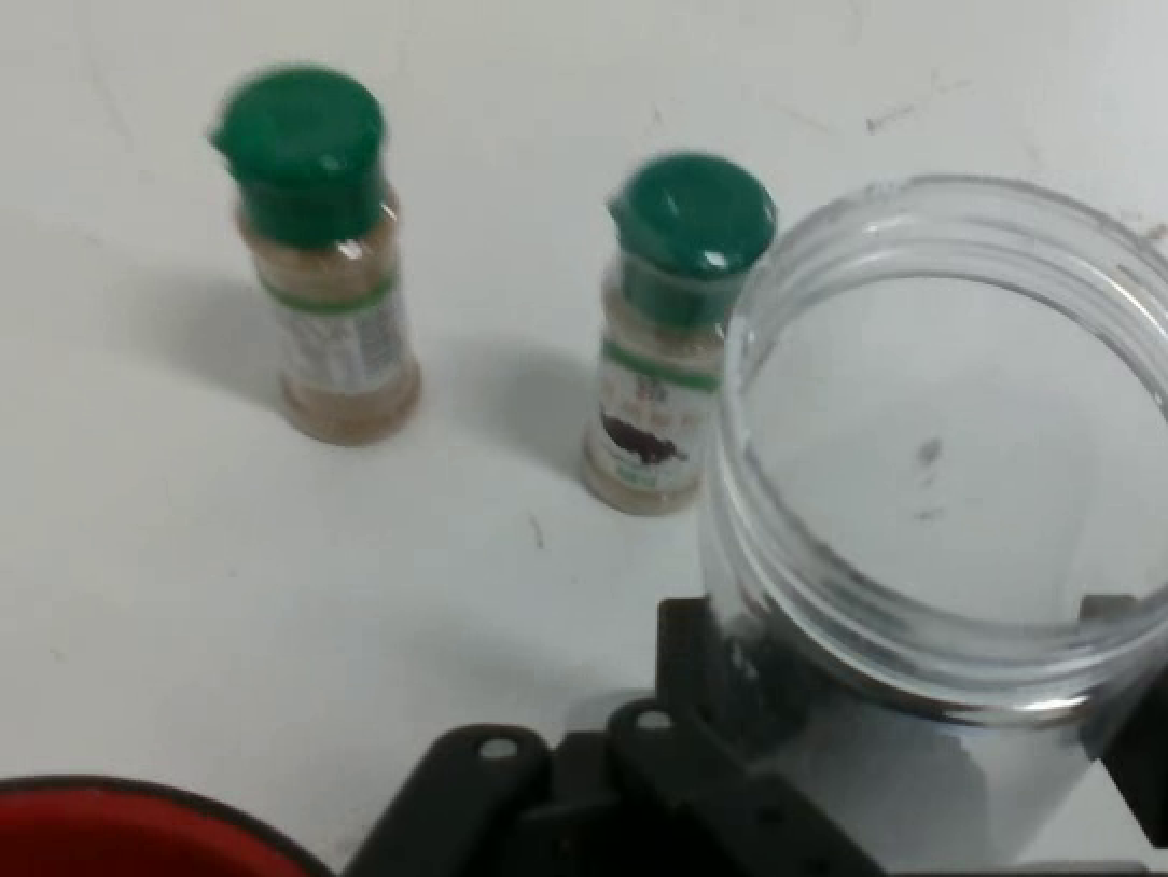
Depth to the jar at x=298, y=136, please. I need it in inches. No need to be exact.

Its depth is about 11 inches.

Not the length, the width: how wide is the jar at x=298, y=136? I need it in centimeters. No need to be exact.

Around 3 centimeters across.

